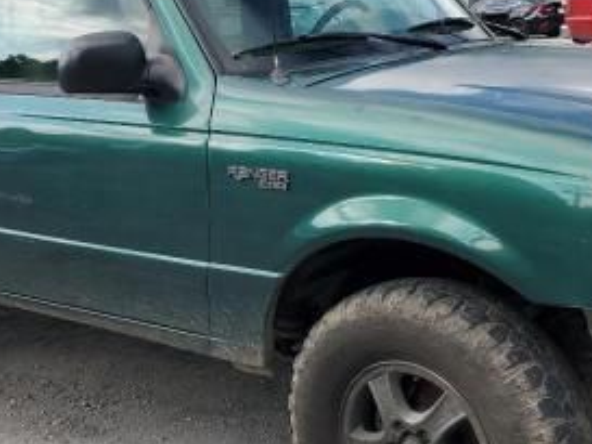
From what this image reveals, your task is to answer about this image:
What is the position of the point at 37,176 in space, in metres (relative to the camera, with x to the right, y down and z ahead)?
(-0.88, -0.16, 3.80)

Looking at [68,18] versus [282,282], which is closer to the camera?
[282,282]

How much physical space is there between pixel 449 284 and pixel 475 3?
30.6 meters

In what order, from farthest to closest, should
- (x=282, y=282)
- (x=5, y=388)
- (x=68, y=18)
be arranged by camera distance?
(x=5, y=388) > (x=68, y=18) > (x=282, y=282)

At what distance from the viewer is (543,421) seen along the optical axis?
2736 millimetres

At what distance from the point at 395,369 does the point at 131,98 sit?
1247mm

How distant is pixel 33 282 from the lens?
3999mm

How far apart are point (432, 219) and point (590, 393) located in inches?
29.7

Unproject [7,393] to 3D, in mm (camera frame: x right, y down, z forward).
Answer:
(-1264, 752, 4842)

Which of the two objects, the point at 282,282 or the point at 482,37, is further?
the point at 482,37

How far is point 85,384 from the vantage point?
16.0ft

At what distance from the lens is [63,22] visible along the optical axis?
3.84 m

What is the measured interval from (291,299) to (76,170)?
868 millimetres

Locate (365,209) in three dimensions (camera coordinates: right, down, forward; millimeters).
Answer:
(187, -35, 2962)

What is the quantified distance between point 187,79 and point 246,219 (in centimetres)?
48

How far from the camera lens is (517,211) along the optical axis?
2.72 meters

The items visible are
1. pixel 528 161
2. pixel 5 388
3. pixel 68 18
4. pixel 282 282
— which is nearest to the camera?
pixel 528 161

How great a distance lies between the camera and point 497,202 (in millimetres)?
2750

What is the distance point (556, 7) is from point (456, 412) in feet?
86.8

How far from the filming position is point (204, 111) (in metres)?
3.34

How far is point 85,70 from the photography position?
316 centimetres

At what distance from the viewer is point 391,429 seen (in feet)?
10.00

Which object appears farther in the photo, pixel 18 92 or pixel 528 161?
pixel 18 92
